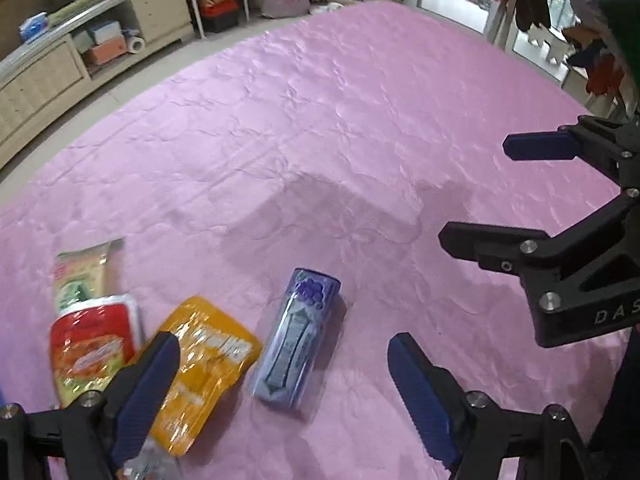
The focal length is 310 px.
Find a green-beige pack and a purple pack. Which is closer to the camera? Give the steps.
Green-beige pack: pixel (83, 274), depth ≈ 19.0 cm
Purple pack: pixel (297, 341), depth ≈ 15.7 cm
Comparison: 15.7 < 19.0
Closer to the camera: purple pack
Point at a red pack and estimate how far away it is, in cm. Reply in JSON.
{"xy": [93, 346], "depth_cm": 16.1}
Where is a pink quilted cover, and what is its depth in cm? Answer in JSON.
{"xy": [328, 136], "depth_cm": 25.4}
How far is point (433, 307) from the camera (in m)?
0.176
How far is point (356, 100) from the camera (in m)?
0.278
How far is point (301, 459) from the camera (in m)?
0.141
